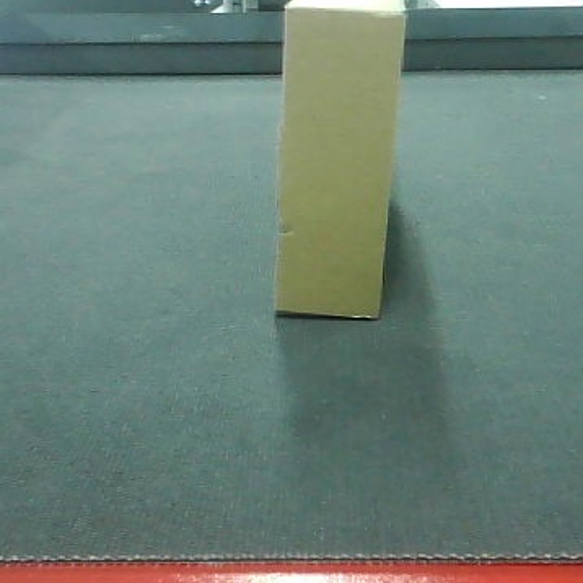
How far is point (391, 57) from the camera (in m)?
0.356
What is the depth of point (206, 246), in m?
0.532
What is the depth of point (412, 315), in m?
0.424
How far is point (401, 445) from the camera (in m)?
0.317
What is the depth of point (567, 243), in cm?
51.7
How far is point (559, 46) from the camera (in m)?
1.040
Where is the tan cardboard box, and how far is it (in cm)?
(344, 38), 35.5 cm
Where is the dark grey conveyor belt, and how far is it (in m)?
(35, 254), 0.528 m
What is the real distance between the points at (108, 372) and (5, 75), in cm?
86.0
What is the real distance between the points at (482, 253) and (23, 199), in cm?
36.6
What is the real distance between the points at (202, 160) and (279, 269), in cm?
36.4
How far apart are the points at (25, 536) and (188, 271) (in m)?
0.244
